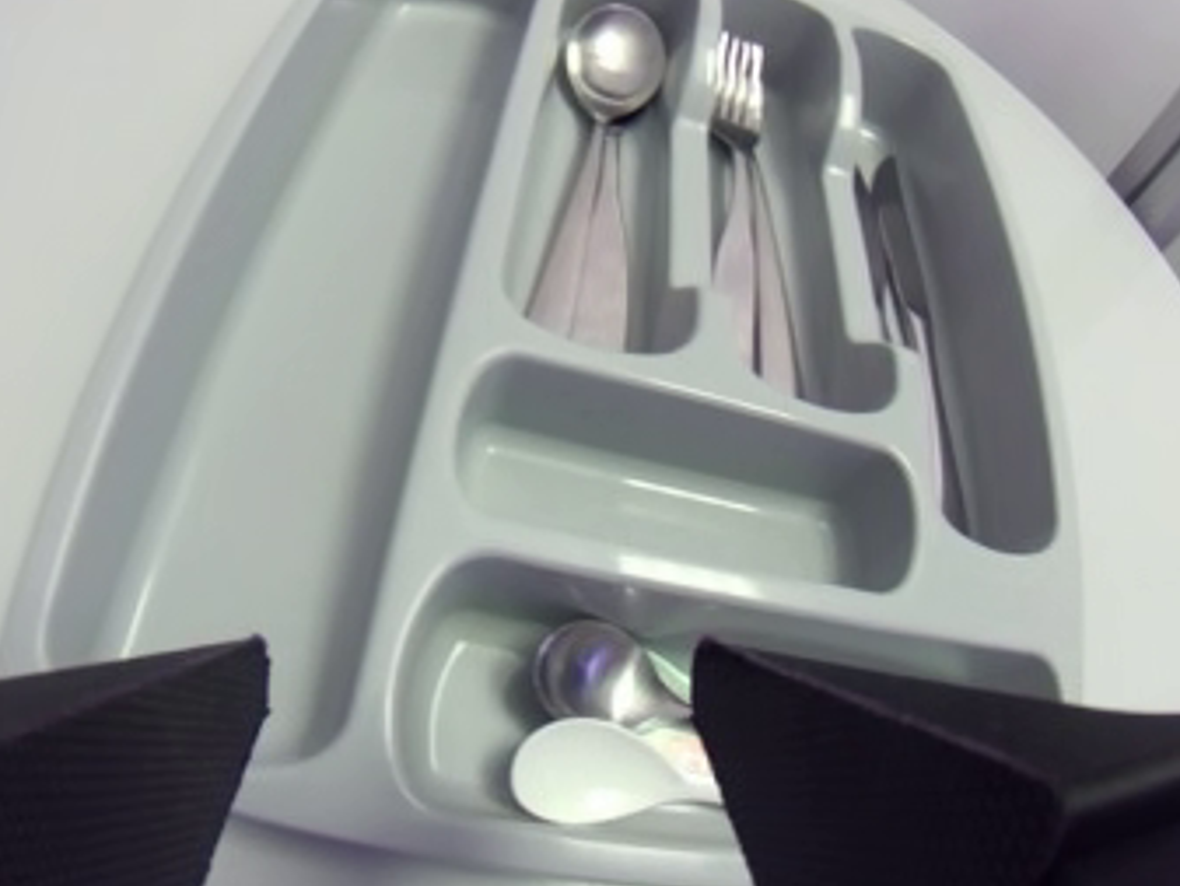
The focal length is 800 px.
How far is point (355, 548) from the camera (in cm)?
21.1
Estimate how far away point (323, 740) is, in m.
0.164
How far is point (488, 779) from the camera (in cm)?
18.5
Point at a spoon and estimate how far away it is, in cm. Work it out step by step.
Location: (597, 674)
Edge pixels: (607, 720), (620, 633)
Apparent size = √((620 - 607)² + (720 - 633)²) = 88 px
True size ≈ 2.2 cm
Depth = focal length · true size / apparent size = 800 · 2.2 / 88 = 20.0 cm
